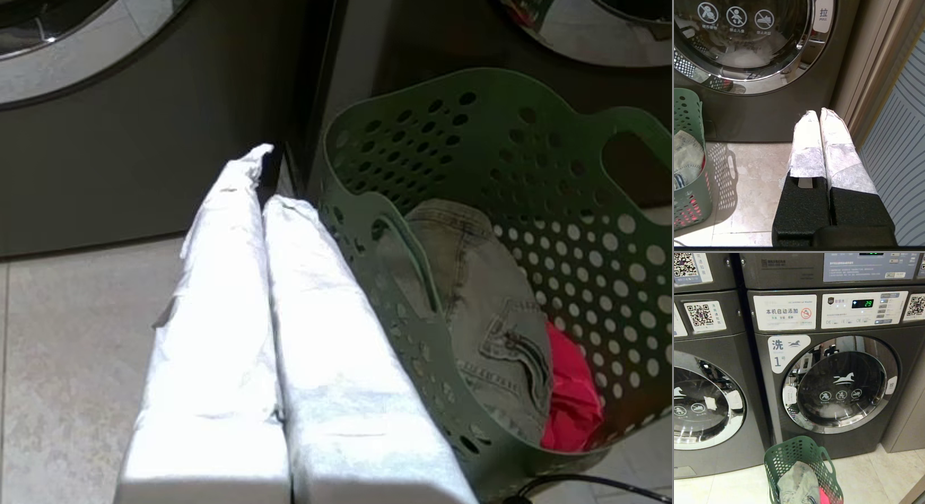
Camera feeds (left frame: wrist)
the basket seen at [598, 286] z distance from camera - 845 millimeters
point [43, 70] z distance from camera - 713 millimeters
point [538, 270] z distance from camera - 921 millimeters
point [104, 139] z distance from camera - 833 millimeters
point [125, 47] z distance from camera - 728 millimeters
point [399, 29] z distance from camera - 819 millimeters
